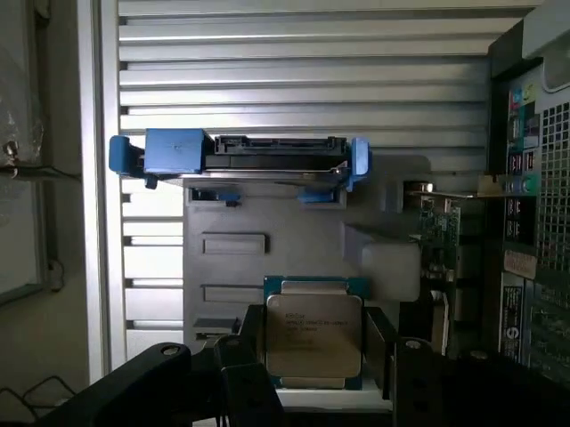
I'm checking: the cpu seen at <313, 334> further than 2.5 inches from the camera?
yes
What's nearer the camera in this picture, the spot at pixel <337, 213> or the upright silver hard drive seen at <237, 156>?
the upright silver hard drive seen at <237, 156>
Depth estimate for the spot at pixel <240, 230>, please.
~31.0 centimeters
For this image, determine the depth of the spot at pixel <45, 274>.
~109.6 centimeters
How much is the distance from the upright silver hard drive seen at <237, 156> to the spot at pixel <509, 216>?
~24.1 centimeters
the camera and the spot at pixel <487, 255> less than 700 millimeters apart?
yes
